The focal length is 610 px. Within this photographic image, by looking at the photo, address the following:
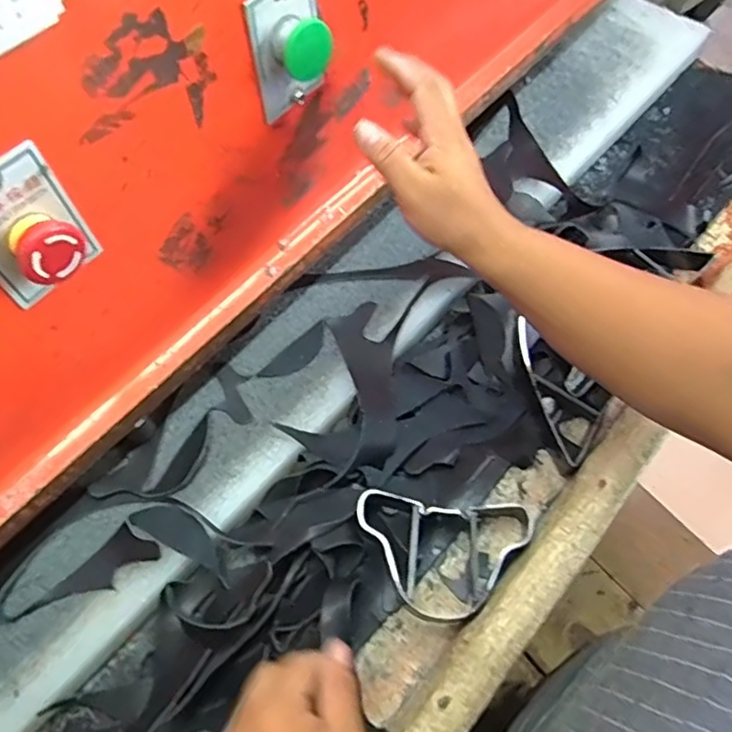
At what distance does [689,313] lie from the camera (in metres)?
0.389

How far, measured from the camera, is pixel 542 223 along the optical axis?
24.93 inches

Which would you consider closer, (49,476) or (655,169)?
(49,476)

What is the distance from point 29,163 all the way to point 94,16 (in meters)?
0.082

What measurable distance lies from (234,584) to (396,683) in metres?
0.143

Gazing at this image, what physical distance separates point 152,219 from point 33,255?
102mm

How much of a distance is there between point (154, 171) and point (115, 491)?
259mm

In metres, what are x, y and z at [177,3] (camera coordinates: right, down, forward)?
(-0.105, -0.201, 0.341)

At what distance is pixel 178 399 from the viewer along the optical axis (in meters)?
0.543

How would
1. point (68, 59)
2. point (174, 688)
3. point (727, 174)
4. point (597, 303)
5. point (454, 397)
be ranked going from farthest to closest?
point (727, 174)
point (454, 397)
point (174, 688)
point (597, 303)
point (68, 59)

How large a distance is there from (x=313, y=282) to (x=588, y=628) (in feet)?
3.335

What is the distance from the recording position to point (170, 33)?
1.143ft

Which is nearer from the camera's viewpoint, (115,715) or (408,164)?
(408,164)

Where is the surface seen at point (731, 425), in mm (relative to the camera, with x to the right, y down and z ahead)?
(224, 37, 376)

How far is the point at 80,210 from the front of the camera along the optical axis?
14.38 inches

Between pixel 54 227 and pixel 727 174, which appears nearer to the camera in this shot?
pixel 54 227

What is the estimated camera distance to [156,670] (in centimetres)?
47.1

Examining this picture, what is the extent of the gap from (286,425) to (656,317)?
0.299 m

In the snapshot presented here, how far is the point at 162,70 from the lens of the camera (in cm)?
35.7

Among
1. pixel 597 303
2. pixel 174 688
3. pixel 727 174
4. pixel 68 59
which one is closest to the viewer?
pixel 68 59

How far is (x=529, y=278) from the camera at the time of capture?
0.413 metres

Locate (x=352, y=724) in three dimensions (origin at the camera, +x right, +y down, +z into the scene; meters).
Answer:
(-0.008, 0.202, 0.346)

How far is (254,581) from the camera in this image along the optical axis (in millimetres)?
479
